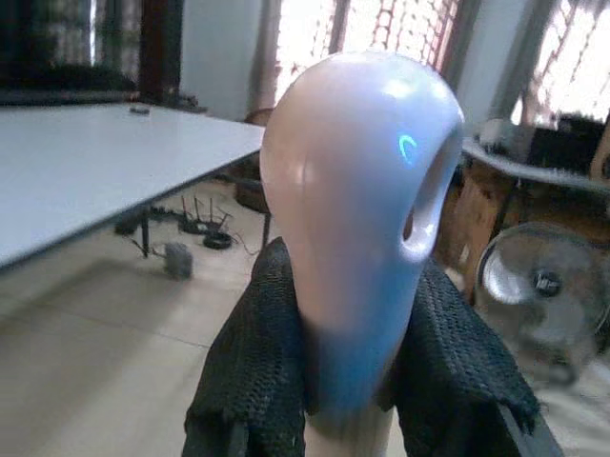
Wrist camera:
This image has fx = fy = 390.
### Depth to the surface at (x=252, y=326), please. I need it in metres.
Approximately 0.065 metres

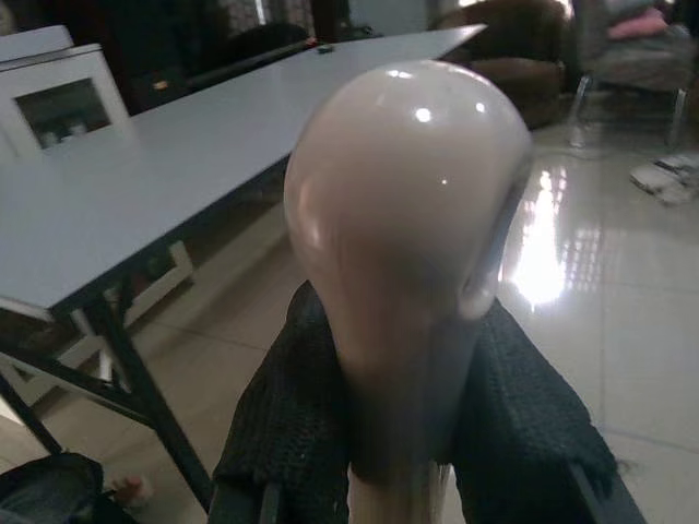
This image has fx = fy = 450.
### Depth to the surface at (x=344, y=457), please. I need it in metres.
Approximately 0.065 metres

